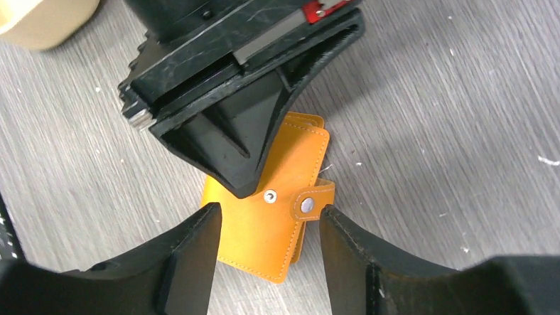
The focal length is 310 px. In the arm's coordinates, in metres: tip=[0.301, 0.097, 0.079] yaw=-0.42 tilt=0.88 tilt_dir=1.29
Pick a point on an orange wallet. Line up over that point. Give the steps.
Orange wallet: pixel (264, 219)
Where the gripper would land: (281, 201)
Error right in the picture ≈ -0.011 m
Error up in the picture ≈ -0.012 m
Picture right, in the arm's axes = (cos(yaw), sin(yaw)) = (cos(-0.42), sin(-0.42)) = (0.913, -0.408)
Picture up, in the arm's axes = (-sin(yaw), cos(yaw)) = (0.408, 0.913)
Move = error right × picture right + error up × picture up = -0.011 × (0.913, -0.408) + (-0.012) × (0.408, 0.913) = (-0.015, -0.006) m
New position = tip + move = (0.301, 0.097) + (-0.015, -0.006) = (0.286, 0.091) m
Length of the move = √((-0.015)² + (-0.006)²) = 0.016 m
Lined up already (within 0.02 m)? 0.016 < 0.02, so yes
